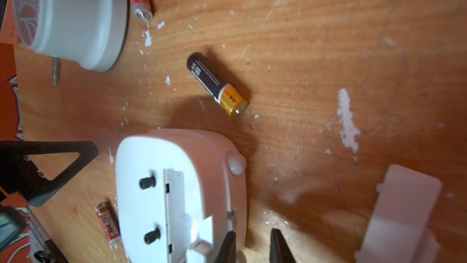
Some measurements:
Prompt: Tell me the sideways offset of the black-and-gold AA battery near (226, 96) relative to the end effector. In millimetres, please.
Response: 17 millimetres to the left.

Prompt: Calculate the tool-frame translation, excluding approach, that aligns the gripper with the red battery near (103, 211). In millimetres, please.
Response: 186 millimetres to the left, then 88 millimetres down.

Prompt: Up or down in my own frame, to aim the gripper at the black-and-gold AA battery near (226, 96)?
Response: Up.

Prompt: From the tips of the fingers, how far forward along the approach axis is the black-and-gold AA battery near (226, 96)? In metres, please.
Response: 0.042 metres.

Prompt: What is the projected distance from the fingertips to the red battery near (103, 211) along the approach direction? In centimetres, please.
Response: 9.7 centimetres.

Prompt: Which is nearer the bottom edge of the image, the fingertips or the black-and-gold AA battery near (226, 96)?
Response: The fingertips.

